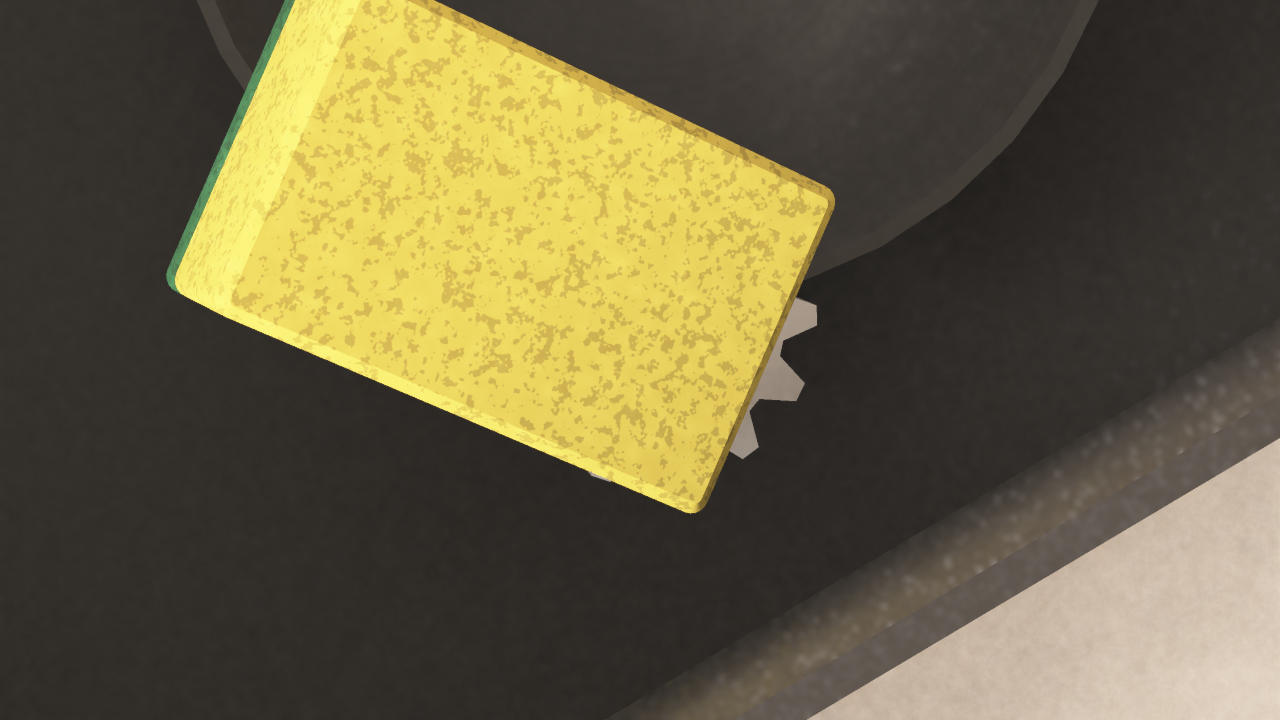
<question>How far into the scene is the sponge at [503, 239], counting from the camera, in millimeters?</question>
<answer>518 millimetres</answer>
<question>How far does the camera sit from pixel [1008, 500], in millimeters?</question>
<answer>590 millimetres</answer>
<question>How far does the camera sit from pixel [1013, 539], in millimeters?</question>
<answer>502 millimetres</answer>
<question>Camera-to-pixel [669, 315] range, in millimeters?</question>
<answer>529 millimetres</answer>
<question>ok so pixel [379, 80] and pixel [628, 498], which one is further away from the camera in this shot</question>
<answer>pixel [628, 498]</answer>
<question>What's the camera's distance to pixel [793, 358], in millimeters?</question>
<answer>647 millimetres</answer>
